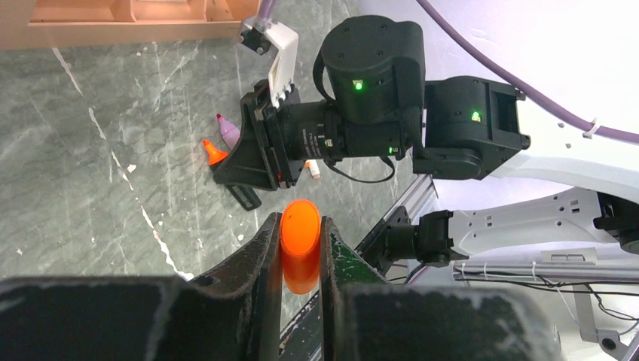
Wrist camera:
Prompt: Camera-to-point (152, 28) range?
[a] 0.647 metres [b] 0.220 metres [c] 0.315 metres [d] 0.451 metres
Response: c

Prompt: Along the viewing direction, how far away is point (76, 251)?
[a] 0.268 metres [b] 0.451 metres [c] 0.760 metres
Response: a

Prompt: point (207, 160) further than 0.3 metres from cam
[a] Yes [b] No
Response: a

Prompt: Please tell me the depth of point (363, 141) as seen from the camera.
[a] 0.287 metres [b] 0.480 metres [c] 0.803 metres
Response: a

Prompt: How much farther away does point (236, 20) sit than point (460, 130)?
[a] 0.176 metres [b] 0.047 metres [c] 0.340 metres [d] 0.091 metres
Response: a

